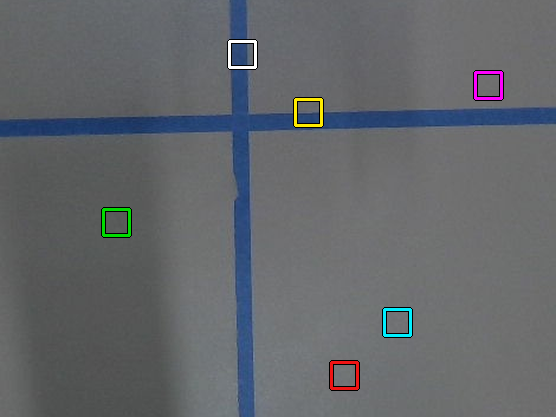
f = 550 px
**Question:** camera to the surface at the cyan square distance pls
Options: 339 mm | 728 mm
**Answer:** 339 mm

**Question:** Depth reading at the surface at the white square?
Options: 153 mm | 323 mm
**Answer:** 323 mm

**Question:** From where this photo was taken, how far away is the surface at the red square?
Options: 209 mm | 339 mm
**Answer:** 339 mm

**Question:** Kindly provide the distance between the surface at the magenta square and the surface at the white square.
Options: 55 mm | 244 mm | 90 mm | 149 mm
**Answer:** 149 mm

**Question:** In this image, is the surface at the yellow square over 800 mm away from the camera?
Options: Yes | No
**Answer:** No

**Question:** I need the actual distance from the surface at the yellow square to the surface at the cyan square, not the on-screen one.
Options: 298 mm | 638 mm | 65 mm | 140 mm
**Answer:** 140 mm

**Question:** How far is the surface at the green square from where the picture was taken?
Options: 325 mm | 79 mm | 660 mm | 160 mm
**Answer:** 325 mm

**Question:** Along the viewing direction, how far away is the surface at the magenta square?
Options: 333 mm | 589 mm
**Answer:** 333 mm

